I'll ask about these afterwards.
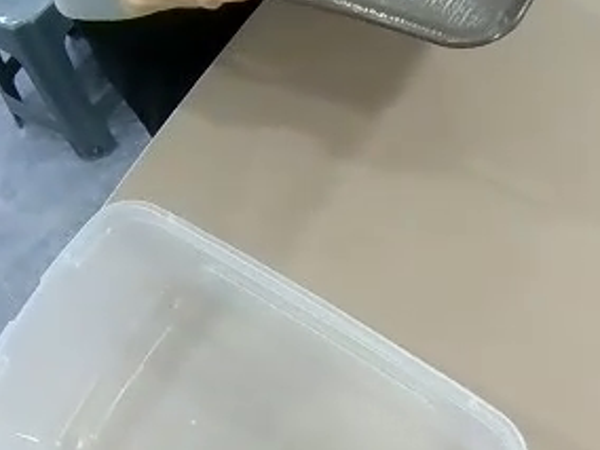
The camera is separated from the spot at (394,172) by 60 centimetres.
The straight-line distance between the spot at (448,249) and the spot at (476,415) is 17 centimetres.
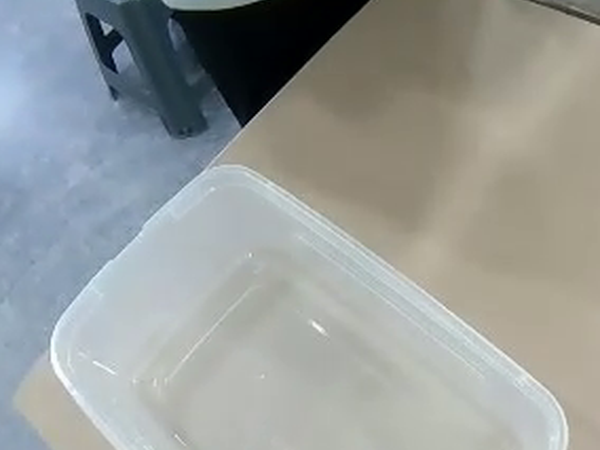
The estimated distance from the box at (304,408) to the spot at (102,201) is 131 centimetres.
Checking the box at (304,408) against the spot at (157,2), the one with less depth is the box at (304,408).
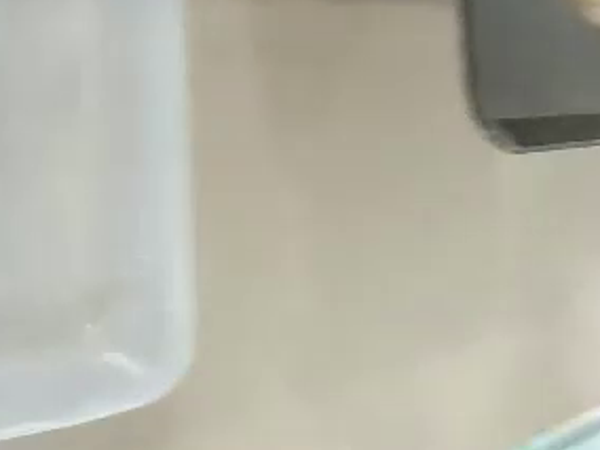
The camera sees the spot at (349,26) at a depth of 60 centimetres.
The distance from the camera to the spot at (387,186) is 63 centimetres.
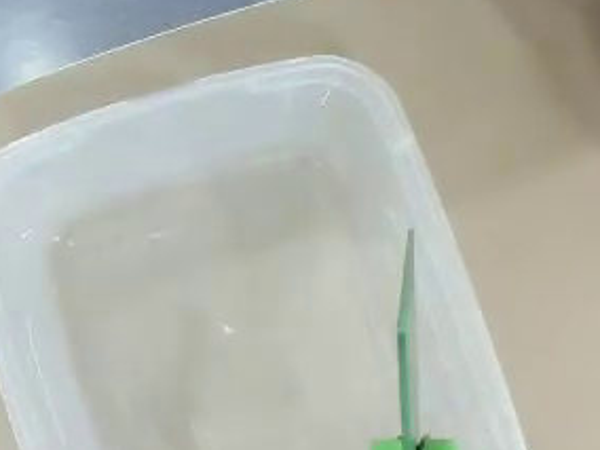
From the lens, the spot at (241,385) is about 41 centimetres away.
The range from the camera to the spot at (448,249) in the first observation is 56 centimetres.
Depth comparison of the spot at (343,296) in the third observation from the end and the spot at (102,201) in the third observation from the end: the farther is the spot at (102,201) in the third observation from the end.
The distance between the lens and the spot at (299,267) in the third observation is 59 centimetres.
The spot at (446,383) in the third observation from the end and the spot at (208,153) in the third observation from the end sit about 130 centimetres from each other.
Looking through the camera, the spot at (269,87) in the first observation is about 65 centimetres away.
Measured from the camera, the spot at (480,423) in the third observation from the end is 53 centimetres away.
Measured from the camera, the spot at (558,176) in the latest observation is 46 centimetres away.
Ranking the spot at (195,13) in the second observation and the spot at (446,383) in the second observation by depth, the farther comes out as the spot at (195,13) in the second observation.
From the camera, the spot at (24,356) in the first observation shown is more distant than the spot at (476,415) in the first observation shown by 7 centimetres.
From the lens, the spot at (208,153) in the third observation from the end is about 178 centimetres away.
